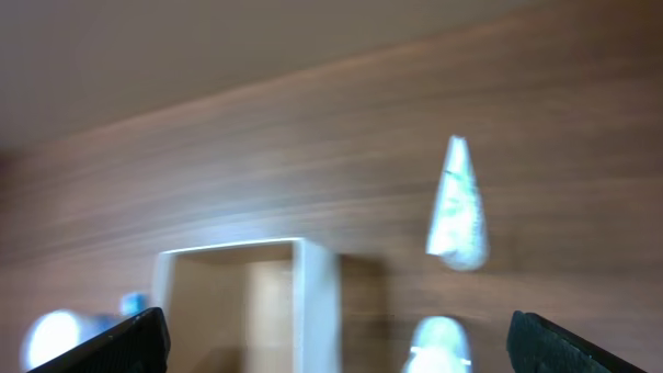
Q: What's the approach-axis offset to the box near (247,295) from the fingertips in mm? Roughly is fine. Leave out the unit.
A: 304
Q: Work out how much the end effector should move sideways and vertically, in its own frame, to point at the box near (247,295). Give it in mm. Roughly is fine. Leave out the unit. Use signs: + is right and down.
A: (-136, 247)
